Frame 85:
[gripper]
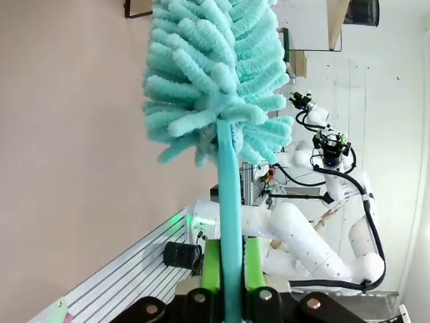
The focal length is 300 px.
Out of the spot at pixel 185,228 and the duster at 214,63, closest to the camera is the duster at 214,63.
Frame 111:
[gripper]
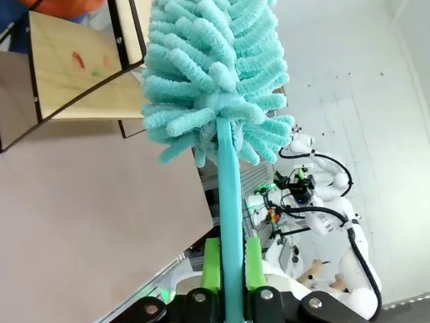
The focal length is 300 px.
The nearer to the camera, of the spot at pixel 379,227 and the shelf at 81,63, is the shelf at 81,63.
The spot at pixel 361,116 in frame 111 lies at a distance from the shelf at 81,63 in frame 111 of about 342 cm.
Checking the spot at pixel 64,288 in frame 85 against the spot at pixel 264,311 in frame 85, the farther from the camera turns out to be the spot at pixel 64,288 in frame 85.
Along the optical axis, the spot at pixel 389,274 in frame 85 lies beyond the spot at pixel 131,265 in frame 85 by 285 cm.
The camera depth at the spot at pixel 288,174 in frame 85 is 228 cm.
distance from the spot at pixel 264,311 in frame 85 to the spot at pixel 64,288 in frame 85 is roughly 34 cm
